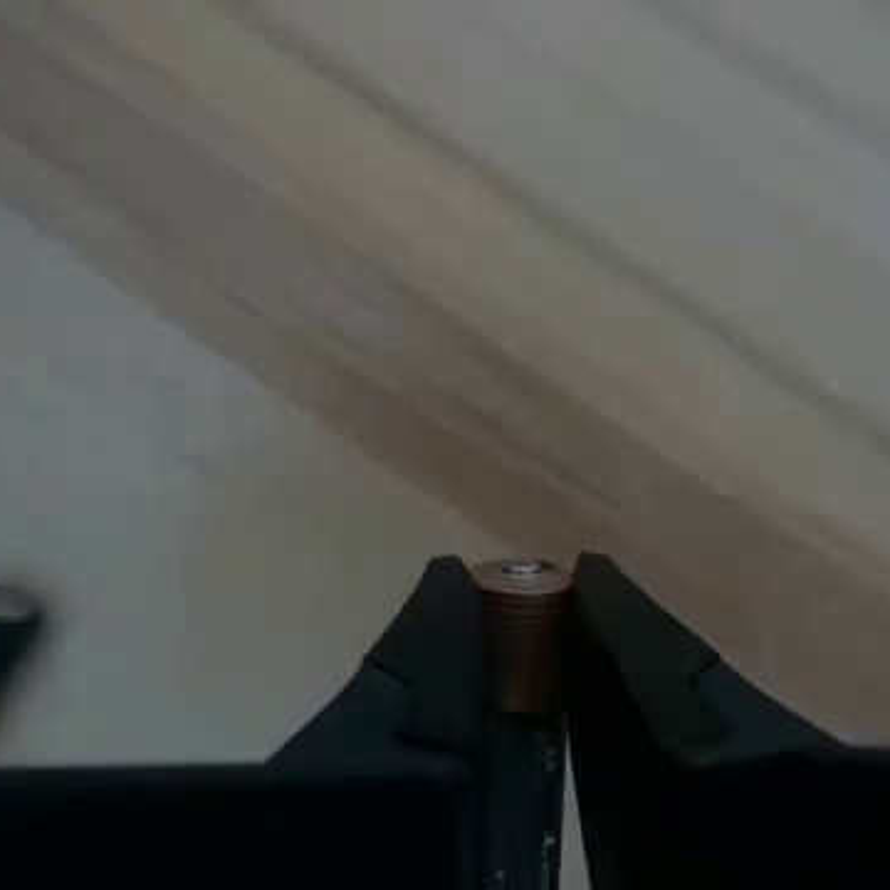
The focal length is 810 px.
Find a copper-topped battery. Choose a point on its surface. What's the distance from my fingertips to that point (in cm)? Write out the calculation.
Where the fingertips would meet: pixel (507, 588), depth ≈ 10.9 cm
Copper-topped battery: pixel (525, 584), depth ≈ 9.4 cm
Forward = object depth − fingertip depth = 9.4 − 10.9 = -1.5 cm
Right of the fingertips ≈ 0.1 cm
Down from the fingertips ≈ -0.3 cm
Total distance = √(forward² + right² + down²) = √((-1.5)² + 0.1² + (-0.3)²) = 1.5 cm
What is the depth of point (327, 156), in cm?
13.6
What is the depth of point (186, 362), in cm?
13.9
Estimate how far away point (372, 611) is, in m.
0.139
